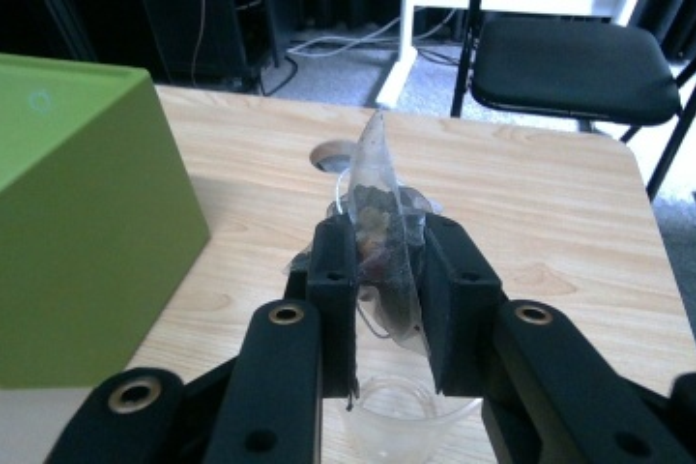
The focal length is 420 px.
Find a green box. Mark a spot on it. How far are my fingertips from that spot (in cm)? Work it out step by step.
Where the fingertips would meet: pixel (376, 256), depth ≈ 11.2 cm
Green box: pixel (72, 227), depth ≈ 19.0 cm
Ahead = object depth - fingertip depth = 19.0 - 11.2 = 7.8 cm
Right of the fingertips ≈ -13.2 cm
Down from the fingertips ≈ -0.9 cm
Total distance = √(ahead² + right² + down²) = √(7.8² + (-13.2)² + (-0.9)²) = 15.4 cm
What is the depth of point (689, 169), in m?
1.29
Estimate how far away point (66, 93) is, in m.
0.21
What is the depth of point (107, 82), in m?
0.22
